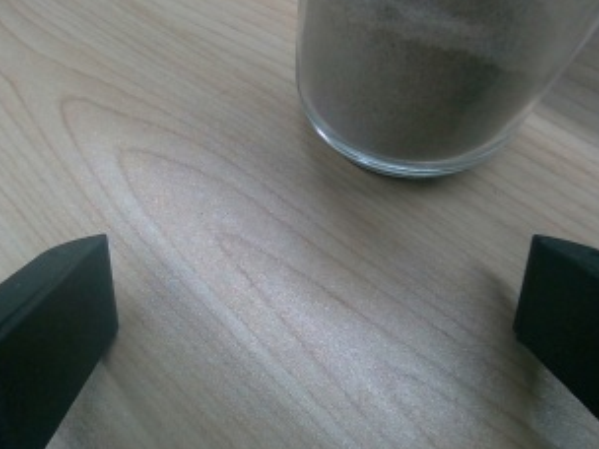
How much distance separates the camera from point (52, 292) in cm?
5.2

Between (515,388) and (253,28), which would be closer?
(515,388)

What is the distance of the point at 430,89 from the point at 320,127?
0.025m

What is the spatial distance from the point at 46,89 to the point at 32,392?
0.075 meters

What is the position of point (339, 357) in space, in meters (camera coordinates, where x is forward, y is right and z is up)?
(0.073, 0.007, -0.022)

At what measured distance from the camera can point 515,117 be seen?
7.3cm

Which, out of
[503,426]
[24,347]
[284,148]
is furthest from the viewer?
[284,148]

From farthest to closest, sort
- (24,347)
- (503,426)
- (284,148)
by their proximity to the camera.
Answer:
1. (284,148)
2. (503,426)
3. (24,347)

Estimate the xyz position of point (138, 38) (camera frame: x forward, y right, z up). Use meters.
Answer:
(0.105, -0.040, 0.047)

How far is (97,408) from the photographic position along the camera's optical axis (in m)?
0.067

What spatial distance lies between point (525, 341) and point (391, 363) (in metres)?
0.022

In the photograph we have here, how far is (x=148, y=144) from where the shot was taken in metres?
0.090

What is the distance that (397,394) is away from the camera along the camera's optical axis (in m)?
0.071

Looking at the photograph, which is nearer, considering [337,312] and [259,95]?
[337,312]

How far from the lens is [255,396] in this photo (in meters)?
0.069

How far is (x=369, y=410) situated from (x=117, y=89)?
3.38 inches

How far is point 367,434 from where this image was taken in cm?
6.8

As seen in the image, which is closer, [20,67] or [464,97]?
[464,97]

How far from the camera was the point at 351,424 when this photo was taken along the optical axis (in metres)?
0.068

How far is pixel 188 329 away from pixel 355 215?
0.038 m

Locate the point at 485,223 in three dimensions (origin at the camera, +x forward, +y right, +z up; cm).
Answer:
(8.6, 3.6, 0.0)

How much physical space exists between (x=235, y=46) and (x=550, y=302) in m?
0.086

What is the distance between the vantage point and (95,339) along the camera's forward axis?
6.2 cm
